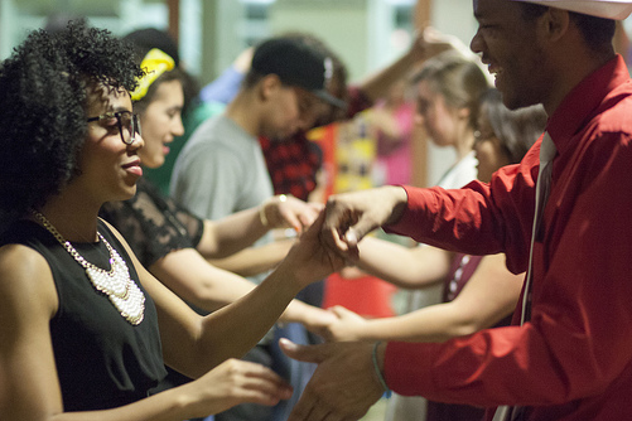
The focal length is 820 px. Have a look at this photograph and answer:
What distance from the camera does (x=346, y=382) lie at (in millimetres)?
1405

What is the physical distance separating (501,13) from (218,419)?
78.4 inches

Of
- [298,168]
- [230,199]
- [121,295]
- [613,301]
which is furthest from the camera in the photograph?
[298,168]

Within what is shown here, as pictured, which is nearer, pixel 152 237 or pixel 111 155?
pixel 111 155

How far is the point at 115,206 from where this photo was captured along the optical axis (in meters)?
2.26

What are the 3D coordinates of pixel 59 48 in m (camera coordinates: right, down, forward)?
(-0.48, -0.31, 1.55)

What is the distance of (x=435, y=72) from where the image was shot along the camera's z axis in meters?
3.23

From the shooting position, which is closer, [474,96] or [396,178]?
[474,96]

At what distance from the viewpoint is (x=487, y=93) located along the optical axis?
2.76 meters

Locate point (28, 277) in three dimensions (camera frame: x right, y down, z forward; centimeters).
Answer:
(-48, 11, 138)

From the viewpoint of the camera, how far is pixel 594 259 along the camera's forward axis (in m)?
1.26

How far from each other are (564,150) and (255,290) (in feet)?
2.39

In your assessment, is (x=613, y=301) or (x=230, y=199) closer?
(x=613, y=301)

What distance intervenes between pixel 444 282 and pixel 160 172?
1479 mm

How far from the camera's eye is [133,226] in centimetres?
225

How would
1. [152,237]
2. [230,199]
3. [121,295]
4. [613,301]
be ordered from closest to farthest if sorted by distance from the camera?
[613,301]
[121,295]
[152,237]
[230,199]

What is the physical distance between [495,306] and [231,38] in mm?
4036

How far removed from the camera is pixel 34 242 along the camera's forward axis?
145 cm

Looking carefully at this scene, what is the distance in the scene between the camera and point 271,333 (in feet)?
10.3

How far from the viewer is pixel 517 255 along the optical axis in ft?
5.76

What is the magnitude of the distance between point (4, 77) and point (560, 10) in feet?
3.30

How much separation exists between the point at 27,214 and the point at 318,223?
0.61 m

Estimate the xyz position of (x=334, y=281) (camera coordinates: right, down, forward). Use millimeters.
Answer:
(125, 471, 5406)
